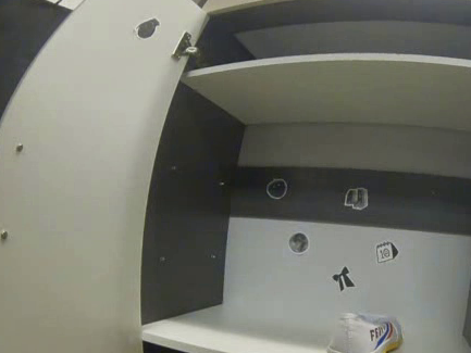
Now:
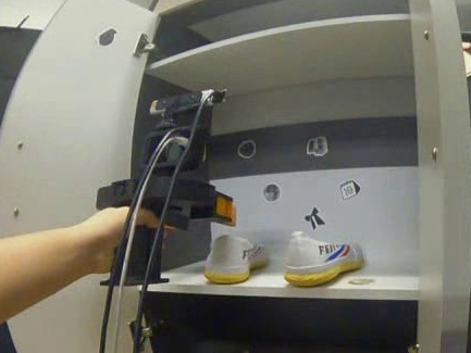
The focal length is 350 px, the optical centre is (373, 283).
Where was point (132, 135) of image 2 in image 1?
[156, 148]
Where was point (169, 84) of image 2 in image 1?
[202, 98]
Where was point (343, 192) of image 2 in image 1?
[378, 254]
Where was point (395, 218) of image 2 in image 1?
[431, 287]
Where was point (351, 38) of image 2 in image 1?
[425, 83]
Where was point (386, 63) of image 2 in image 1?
[451, 114]
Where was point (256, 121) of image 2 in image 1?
[291, 157]
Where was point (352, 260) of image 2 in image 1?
[394, 340]
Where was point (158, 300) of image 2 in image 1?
[163, 352]
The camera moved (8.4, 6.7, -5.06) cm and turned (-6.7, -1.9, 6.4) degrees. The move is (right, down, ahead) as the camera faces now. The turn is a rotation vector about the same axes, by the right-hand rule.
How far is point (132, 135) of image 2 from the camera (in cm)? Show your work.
Same point in image 1: (156, 148)
Lens distortion: too large to triangulate
Depth by eye ≈ 43.8 cm
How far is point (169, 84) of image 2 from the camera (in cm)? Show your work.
Same point in image 1: (202, 98)
Lens distortion: too large to triangulate
Depth by eye ≈ 49.2 cm
